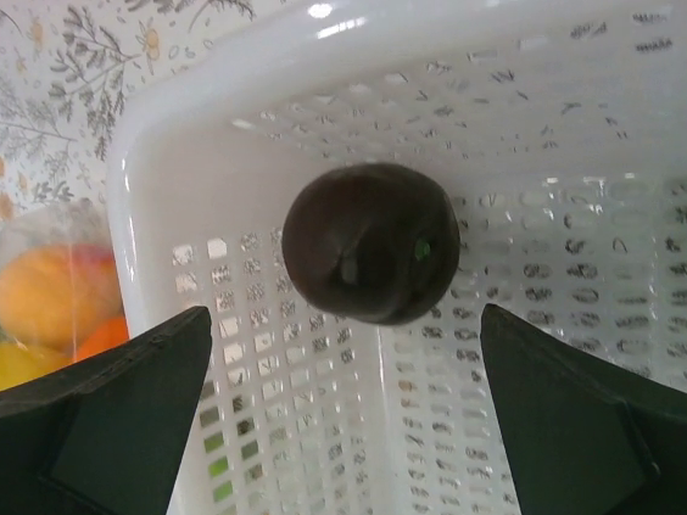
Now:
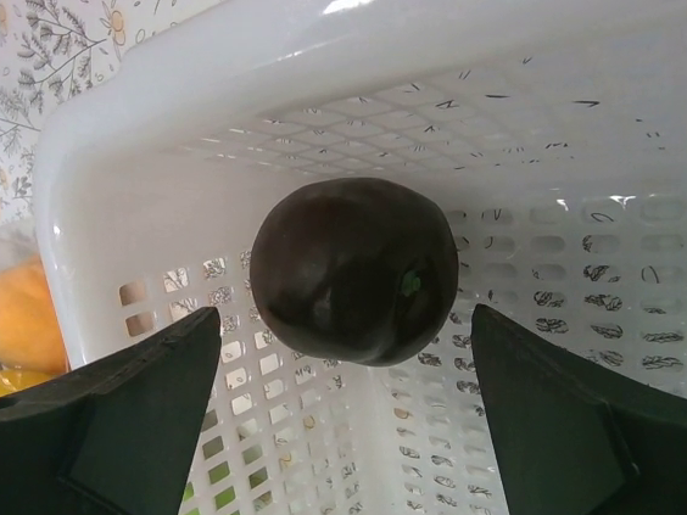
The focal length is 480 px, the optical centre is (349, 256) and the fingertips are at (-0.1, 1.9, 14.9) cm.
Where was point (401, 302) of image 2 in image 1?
[413, 265]
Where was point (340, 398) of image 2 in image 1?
[346, 375]
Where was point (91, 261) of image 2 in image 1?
[151, 224]
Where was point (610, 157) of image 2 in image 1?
[584, 145]
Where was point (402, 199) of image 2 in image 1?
[415, 178]
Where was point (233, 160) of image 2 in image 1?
[278, 141]
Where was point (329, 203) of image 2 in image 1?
[354, 180]
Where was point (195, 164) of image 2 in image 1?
[247, 144]
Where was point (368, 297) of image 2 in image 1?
[387, 257]
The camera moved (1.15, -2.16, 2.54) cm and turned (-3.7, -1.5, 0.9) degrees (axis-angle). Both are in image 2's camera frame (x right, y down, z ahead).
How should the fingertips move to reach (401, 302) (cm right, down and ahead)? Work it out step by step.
In image 1: (413, 265)
Lens distortion: small
With the camera's turn undone = (413, 265) rotated by (3.7, 1.5, -0.9) degrees = (426, 233)
Disparity in y = 233 - 302 = -69 px
Pixels from centre = 233 - 256 = -23 px
Depth = (focal length · move down - pixels from centre · move ahead) / disparity = (480 · (-2.16) - (-23) · 2.54) / (-69) = (-1036.8 - (-58.42)) / (-69) = -978.38 / (-69) = 14.2 cm
Right of the camera = (x - centre x) · depth / focal length = (401 - 349) · 14.2 / 480 = 1.5 cm
Down from the camera = (y - centre y) · depth / focal length = (302 - 256) · 14.2 / 480 = 1.4 cm
Offset = (right, down, depth) - fingertips = (1.5, 1.4, 14.2) - (-0.1, 1.9, 14.9) = (1.6, -0.5, -0.7) cm
Between the fingers? yes
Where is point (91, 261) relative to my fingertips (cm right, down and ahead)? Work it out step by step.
In image 1: (151, 224)
Lens distortion: small
With the camera's turn undone = (151, 224) rotated by (3.7, 1.5, -0.9) degrees = (164, 196)
Disparity in x = 164 - 91 = 73 px
Pixels from centre = 164 - 349 = -185 px
Depth = (focal length · move right - pixels from centre · move ahead) / disparity = (480 · 1.15 - (-185) · 2.54) / 73 = (552 - (-469.9)) / 73 = 1021.9 / 73 = 14.0 cm
Right of the camera = (x - centre x) · depth / focal length = (91 - 349) · 14.0 / 480 = -7.5 cm
Down from the camera = (y - centre y) · depth / focal length = (261 - 256) · 14.0 / 480 = 0.1 cm
Offset = (right, down, depth) - fingertips = (-7.5, 0.1, 14.0) - (-0.1, 1.9, 14.9) = (-7.4, -1.8, -0.9) cm
Between the fingers? no
